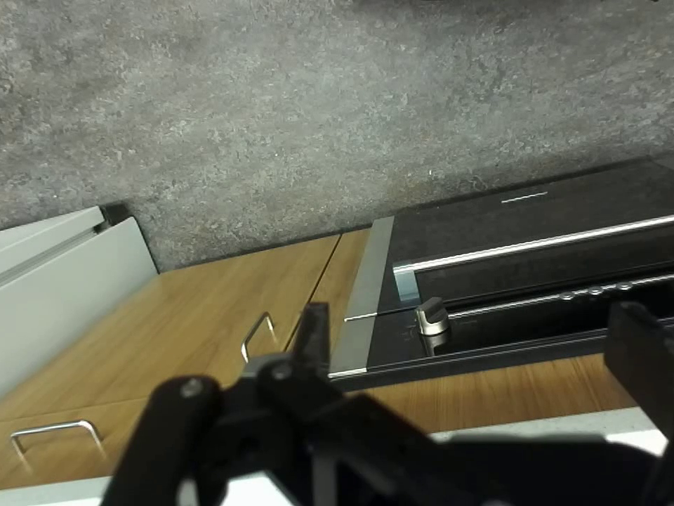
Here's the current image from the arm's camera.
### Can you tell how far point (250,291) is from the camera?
The camera sees point (250,291) at a depth of 98.3 cm.

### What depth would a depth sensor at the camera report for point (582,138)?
From the lens, point (582,138) is about 114.3 cm away.

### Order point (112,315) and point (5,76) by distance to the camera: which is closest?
In the comparison between point (112,315) and point (5,76), the closer to the camera is point (112,315).

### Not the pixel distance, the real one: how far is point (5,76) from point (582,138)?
Going straight from point (5,76) to point (582,138) covers 143.2 cm.

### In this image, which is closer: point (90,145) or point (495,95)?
When point (90,145) and point (495,95) are compared by distance to the camera, the closer is point (495,95).

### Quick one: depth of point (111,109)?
From the look of it, point (111,109) is 134.0 cm from the camera.

